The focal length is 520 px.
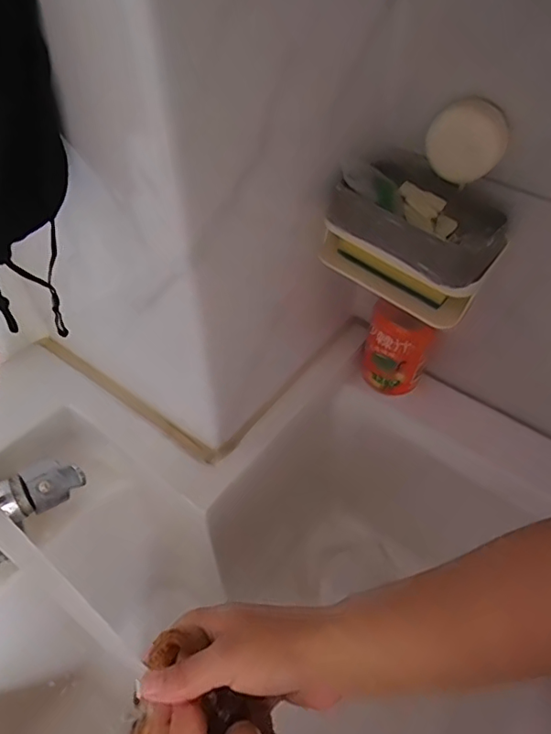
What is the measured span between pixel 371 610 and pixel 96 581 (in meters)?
0.296

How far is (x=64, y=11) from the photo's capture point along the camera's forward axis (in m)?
0.256

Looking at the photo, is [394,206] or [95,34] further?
[394,206]

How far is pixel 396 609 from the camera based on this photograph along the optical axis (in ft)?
1.009

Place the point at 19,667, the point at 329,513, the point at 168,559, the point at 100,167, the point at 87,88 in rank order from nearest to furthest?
the point at 87,88 → the point at 100,167 → the point at 19,667 → the point at 168,559 → the point at 329,513

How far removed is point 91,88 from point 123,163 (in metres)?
0.049

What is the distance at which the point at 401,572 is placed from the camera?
58.9 cm

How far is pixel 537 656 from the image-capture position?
0.303m

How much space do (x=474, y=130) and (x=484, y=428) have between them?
29.7 cm

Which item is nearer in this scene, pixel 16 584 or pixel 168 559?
pixel 16 584

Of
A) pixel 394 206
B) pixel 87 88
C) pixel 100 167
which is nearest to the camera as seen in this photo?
pixel 87 88

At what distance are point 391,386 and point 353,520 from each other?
209 mm

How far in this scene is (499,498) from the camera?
1.584 feet

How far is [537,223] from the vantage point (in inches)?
15.29

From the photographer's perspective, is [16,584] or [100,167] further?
[16,584]

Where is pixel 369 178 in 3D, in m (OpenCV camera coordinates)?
(0.070, -0.141, 0.390)

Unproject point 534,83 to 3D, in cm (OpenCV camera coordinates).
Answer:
(17.7, -19.4, 35.7)

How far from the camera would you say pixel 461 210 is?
1.307 ft

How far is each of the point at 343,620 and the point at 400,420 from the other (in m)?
0.249

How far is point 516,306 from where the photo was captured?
0.449 metres

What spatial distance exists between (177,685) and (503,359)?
0.381m

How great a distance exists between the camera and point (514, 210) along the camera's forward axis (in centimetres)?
39.3

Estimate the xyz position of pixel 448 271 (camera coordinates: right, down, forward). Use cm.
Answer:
(11.6, -6.4, 35.1)
